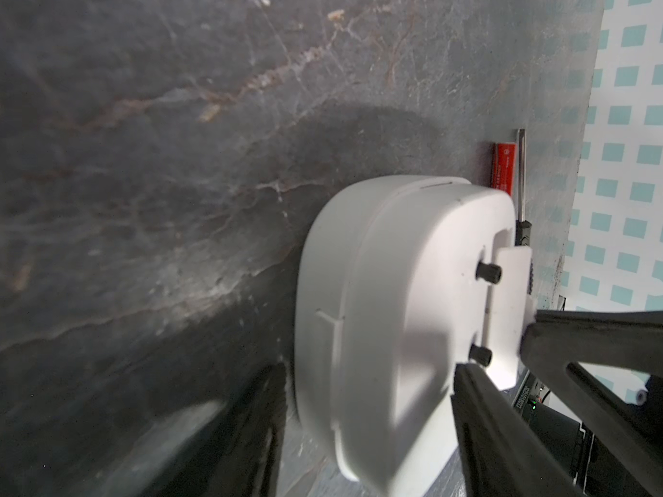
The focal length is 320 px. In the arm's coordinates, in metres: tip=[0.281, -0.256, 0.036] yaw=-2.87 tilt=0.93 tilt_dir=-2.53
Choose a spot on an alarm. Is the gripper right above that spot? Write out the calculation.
Alarm: pixel (388, 282)
Spot straight below the gripper: (365, 385)
Offset right in the picture ≈ -0.004 m
Offset up in the picture ≈ 0.035 m
Picture right, in the arm's axes = (cos(yaw), sin(yaw)) = (cos(-2.87), sin(-2.87)) = (-0.963, -0.268)
Picture up, in the arm's axes = (-sin(yaw), cos(yaw)) = (0.268, -0.963)
Move = offset right × picture right + offset up × picture up = -0.004 × (-0.963, -0.268) + 0.035 × (0.268, -0.963) = (0.013, -0.033) m
New position = tip + move = (0.281, -0.256) + (0.013, -0.033) = (0.294, -0.289) m
Distance to move = √(0.013² + (-0.033)²) = 0.035 m
Lined up (within 0.02 m)? 0.035 ≥ 0.02, so no
